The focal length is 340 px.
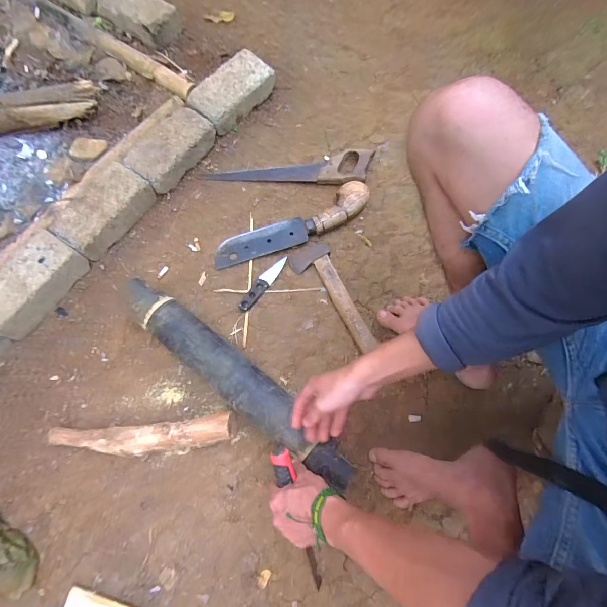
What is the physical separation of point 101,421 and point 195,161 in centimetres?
60.7

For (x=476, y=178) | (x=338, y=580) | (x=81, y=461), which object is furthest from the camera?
(x=81, y=461)

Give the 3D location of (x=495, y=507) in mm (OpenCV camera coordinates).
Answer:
(274, 291, 496)

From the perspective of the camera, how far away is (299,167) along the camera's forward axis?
819mm

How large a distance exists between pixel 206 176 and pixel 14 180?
1.433 ft

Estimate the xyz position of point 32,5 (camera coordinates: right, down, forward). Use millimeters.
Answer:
(-760, -835, 944)

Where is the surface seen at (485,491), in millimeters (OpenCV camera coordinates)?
(269, 278, 516)

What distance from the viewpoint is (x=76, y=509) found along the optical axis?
0.627 metres

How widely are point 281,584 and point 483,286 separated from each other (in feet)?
1.890

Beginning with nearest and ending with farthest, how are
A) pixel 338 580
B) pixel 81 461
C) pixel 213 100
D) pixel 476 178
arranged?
pixel 476 178, pixel 338 580, pixel 81 461, pixel 213 100

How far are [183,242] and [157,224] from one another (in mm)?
84

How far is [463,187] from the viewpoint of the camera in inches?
15.37

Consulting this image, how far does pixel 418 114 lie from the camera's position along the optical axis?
1.282ft

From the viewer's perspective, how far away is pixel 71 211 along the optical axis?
73.3 cm

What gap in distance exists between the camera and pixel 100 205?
0.735 m

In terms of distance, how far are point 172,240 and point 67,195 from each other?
25.0cm

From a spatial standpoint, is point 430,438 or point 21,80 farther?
point 21,80

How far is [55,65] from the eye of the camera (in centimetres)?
89.4

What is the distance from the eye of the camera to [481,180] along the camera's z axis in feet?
1.248

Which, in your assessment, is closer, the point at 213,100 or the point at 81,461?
the point at 81,461

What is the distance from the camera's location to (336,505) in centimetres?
43.5

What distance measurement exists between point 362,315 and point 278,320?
6.84 inches

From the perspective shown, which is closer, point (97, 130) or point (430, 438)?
point (430, 438)
